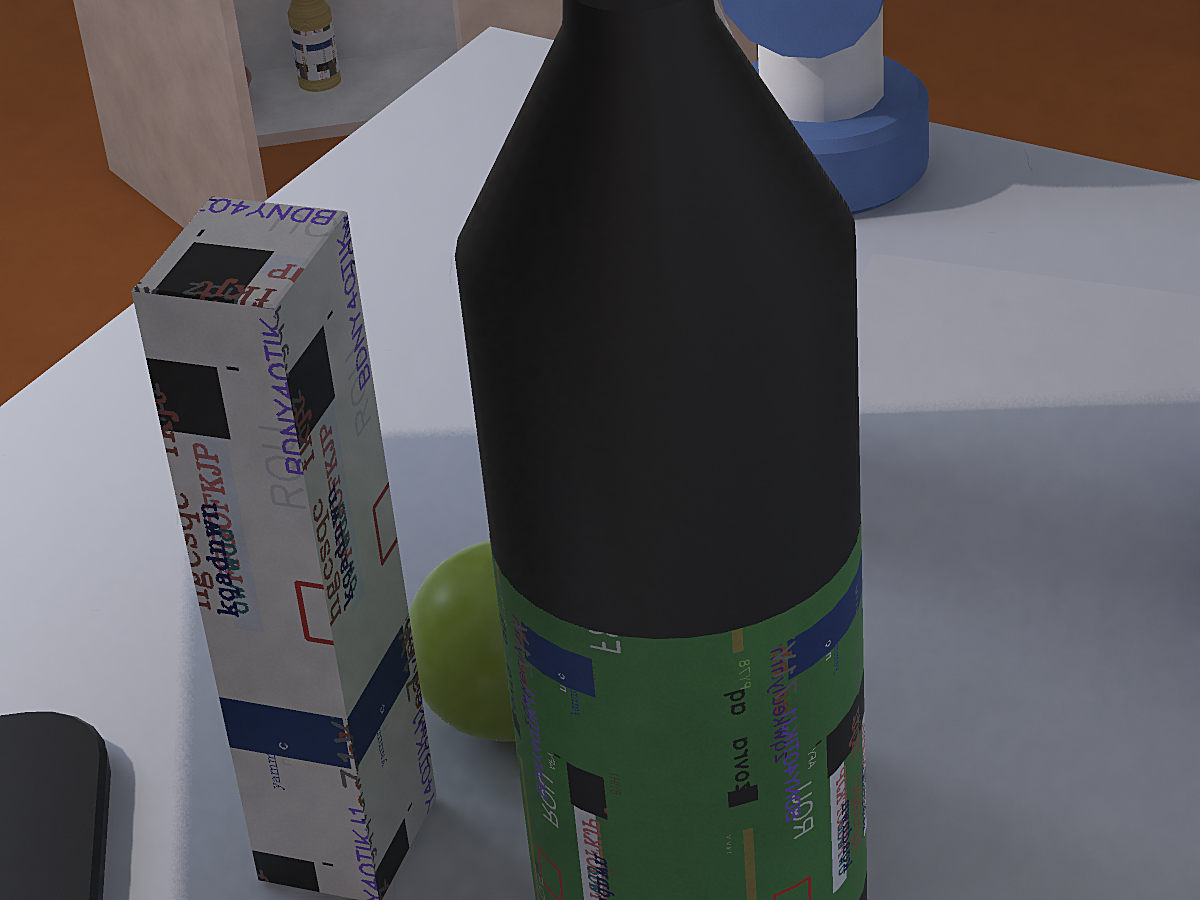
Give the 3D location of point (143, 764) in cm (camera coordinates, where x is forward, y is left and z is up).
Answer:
(78.1, 13.9, -9.6)

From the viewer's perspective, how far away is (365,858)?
28.15 inches

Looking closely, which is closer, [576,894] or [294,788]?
[576,894]

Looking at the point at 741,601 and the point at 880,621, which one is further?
the point at 880,621

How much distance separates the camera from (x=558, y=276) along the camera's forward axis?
528 millimetres

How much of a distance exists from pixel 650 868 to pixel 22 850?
0.22 metres

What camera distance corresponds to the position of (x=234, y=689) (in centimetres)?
69.1

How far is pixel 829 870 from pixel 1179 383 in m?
0.33

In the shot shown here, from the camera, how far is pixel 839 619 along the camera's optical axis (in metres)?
0.59

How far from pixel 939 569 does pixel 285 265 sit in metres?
0.29

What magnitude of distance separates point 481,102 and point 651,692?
568 millimetres

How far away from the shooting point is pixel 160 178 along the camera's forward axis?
274.6 cm

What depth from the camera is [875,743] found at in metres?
0.76

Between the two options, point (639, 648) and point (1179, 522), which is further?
point (1179, 522)

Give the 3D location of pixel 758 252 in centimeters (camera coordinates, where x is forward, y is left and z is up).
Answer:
(52.8, -3.3, 4.1)

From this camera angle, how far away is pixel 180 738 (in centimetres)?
78.9

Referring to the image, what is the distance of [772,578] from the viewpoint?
0.57 metres
